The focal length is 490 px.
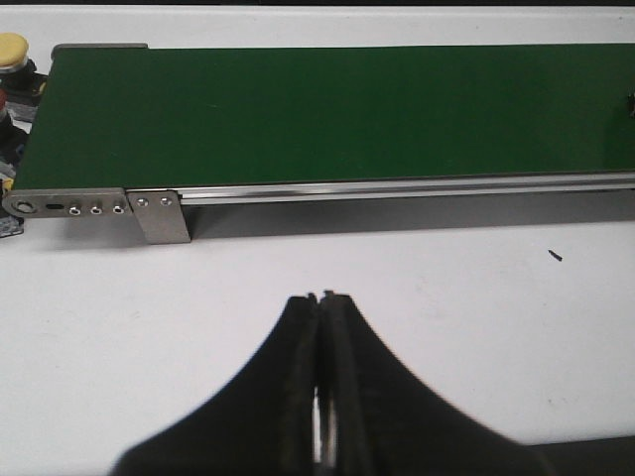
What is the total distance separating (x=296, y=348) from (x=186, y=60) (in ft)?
1.221

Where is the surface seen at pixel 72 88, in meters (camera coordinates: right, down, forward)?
(-0.194, -0.100, 0.387)

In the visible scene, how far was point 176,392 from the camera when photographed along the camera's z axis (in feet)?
1.081

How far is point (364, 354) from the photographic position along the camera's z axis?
0.089 meters

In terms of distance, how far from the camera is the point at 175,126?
37.2 centimetres

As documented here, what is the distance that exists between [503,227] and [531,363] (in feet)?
0.384

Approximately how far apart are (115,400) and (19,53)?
287 mm

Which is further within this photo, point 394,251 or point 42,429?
point 394,251

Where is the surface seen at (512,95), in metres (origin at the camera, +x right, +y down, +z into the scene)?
(0.163, -0.101, 0.411)

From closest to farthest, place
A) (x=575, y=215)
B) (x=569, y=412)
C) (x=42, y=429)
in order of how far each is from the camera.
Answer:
(x=42, y=429) < (x=569, y=412) < (x=575, y=215)

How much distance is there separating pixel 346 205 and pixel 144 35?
306mm

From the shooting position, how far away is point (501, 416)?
0.333 m

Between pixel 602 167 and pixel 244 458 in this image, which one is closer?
pixel 244 458

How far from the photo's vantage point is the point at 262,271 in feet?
1.257

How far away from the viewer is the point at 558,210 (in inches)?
17.07

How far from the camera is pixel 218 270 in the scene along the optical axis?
381 millimetres

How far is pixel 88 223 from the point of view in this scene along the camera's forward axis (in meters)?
0.398

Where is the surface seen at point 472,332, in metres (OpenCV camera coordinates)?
(0.115, 0.087, 0.365)

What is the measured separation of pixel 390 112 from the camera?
0.392 meters

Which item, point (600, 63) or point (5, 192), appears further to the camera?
point (600, 63)

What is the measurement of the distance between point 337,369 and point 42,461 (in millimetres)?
305

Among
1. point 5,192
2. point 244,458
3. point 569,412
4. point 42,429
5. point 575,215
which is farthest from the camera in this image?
point 575,215
